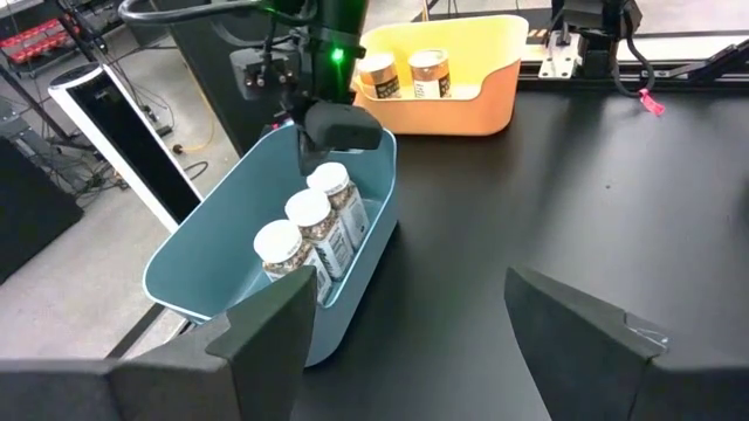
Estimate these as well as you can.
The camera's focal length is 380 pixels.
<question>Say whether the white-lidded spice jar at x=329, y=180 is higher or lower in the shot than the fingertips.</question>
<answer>In the shot, the white-lidded spice jar at x=329, y=180 appears higher than the fingertips.</answer>
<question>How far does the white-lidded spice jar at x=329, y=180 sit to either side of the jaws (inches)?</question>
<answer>To line the gripper up with the white-lidded spice jar at x=329, y=180, it needs to move 2.5 in left.</answer>
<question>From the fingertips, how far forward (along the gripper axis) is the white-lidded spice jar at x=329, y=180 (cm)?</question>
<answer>The approach depth from the fingertips to the white-lidded spice jar at x=329, y=180 is about 30.6 cm.</answer>
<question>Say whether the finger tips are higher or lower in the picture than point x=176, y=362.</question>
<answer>In the picture, the finger tips appear higher than point x=176, y=362.</answer>
